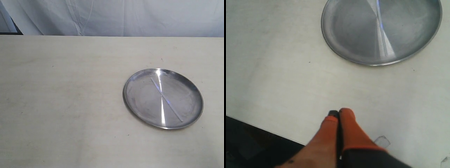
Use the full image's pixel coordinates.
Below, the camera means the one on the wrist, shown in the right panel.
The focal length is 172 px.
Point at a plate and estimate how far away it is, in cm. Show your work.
Location: (331, 38)
Opposite edges: (322, 33), (436, 33)
Apparent span = 436 - 322 = 114 px
True span: about 24.6 cm
Distance from the camera = focal length * true span / apparent span = 172 * 24.6 / 114 = 37.1 cm
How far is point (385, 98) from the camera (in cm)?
33.6
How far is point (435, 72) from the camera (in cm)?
33.2
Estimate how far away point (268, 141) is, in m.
0.375
